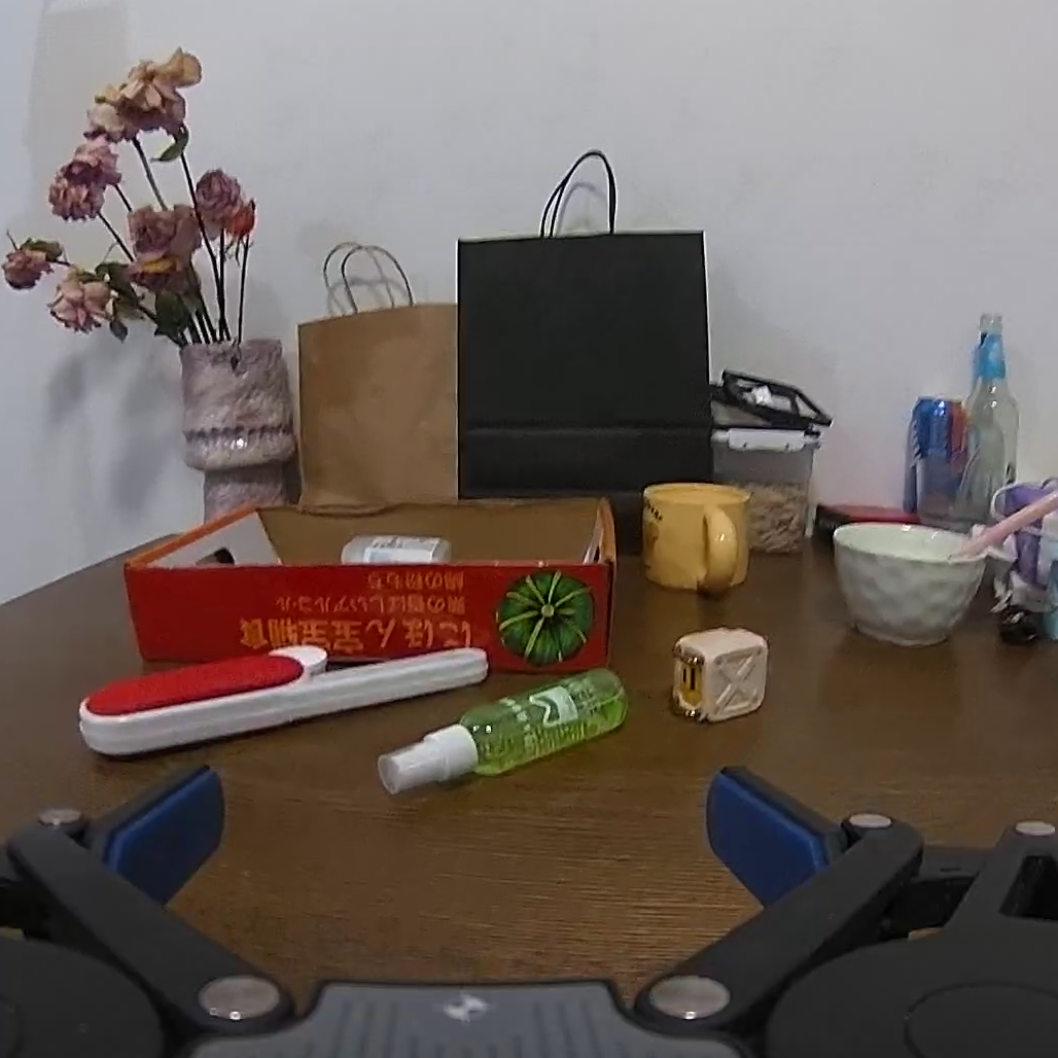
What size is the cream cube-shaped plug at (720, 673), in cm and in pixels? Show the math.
Real size ≈ 5.0 cm
Opposite edges: (720, 628), (720, 721)
Size in pixels = 721 − 628 = 93 px
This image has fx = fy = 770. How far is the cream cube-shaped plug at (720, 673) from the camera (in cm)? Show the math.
Depth = focal length × real size ÷ size in pixels = 770 × 5.0 ÷ 93 = 41.4 cm
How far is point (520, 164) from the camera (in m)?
0.781
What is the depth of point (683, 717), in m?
0.399
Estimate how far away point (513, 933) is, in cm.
24.7
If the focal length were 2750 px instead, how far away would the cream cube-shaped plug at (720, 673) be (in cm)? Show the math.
Depth = focal length × real size ÷ size in pixels = 2750 × 5.0 ÷ 93 = 147.8 cm
